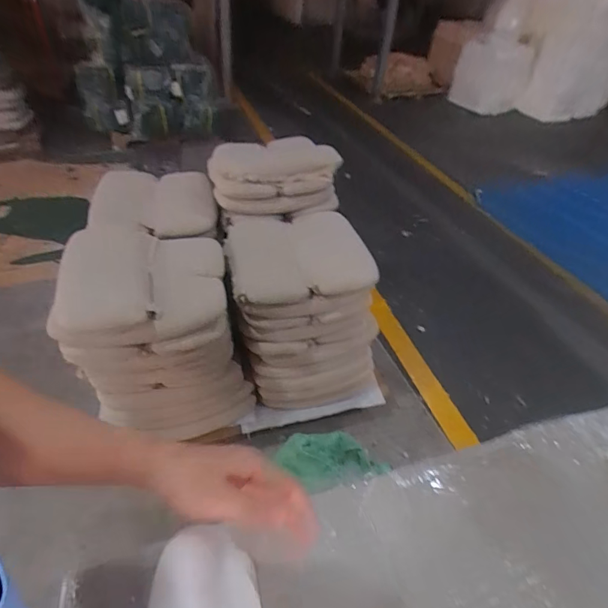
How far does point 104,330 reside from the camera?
1032 millimetres

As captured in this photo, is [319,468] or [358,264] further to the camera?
[358,264]

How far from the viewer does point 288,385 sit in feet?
4.82

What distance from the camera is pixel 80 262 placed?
1.23 meters

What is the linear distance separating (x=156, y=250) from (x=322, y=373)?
27.82 inches

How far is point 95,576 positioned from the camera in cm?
53.9

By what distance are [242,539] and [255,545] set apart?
0.02 meters

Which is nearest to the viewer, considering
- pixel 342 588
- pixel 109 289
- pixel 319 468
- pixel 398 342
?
pixel 342 588

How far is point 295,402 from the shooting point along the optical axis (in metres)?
1.51

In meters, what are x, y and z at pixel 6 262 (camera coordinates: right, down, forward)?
(-1.586, -0.223, 2.206)

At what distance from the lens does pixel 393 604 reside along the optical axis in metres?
0.53

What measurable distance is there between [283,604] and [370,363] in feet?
3.62

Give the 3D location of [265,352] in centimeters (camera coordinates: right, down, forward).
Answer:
(-12.9, 16.1, 137.5)

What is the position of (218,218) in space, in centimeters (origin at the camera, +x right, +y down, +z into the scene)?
(-33.9, -33.9, 163.8)

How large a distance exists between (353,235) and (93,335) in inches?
38.55

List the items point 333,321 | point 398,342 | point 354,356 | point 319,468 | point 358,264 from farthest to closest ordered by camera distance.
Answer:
point 398,342 → point 358,264 → point 354,356 → point 333,321 → point 319,468

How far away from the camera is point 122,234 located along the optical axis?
1366mm

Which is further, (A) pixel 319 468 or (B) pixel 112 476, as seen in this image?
(A) pixel 319 468

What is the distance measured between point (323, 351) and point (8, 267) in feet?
6.16

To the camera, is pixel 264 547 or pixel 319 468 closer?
pixel 264 547

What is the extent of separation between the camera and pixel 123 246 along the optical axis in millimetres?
1362

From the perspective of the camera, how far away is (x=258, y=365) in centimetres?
141.5

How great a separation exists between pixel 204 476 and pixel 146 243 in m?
1.17
